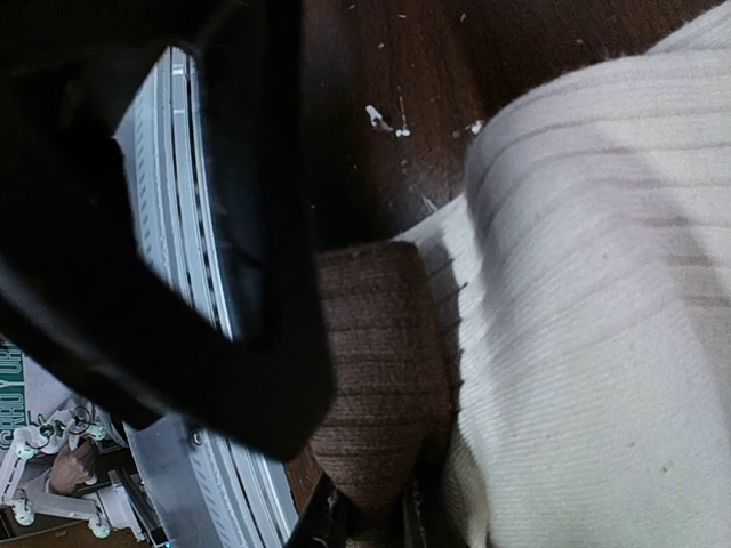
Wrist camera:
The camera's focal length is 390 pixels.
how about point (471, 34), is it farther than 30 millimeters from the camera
Yes
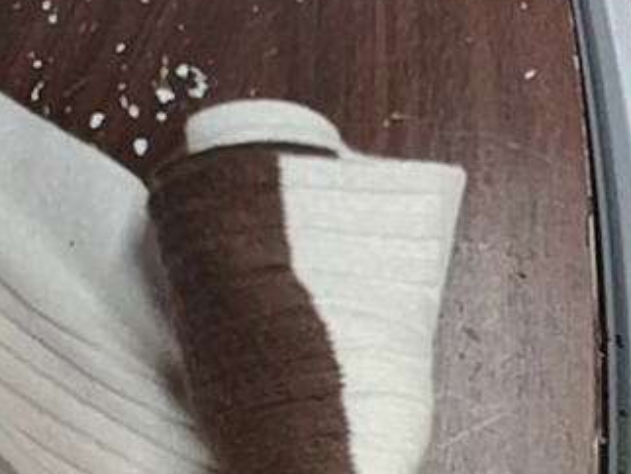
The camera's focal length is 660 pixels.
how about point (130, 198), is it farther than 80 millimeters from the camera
Yes
